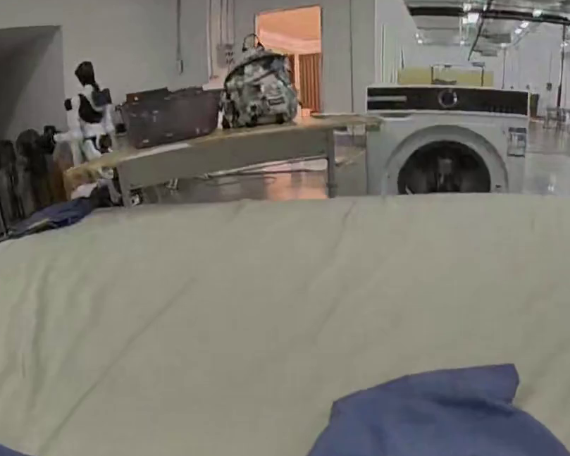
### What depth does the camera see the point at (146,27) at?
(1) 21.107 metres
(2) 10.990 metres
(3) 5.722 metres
(3) 5.722 metres

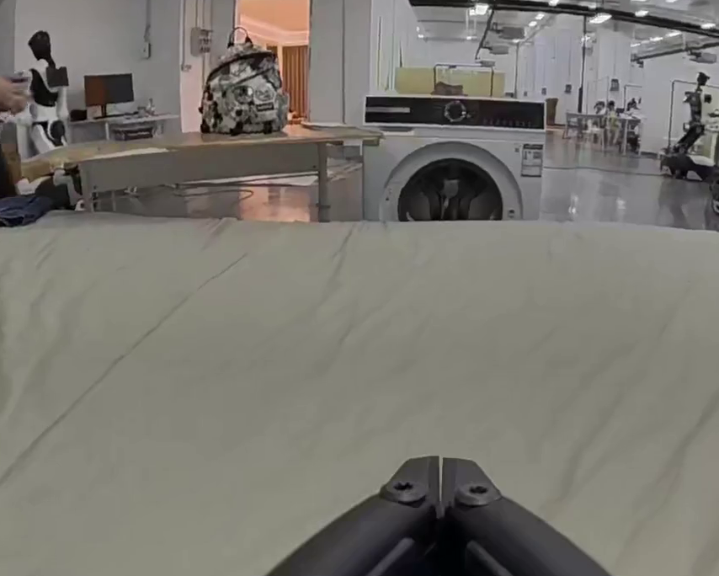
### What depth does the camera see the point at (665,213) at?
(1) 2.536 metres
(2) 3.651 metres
(2) 3.651 metres

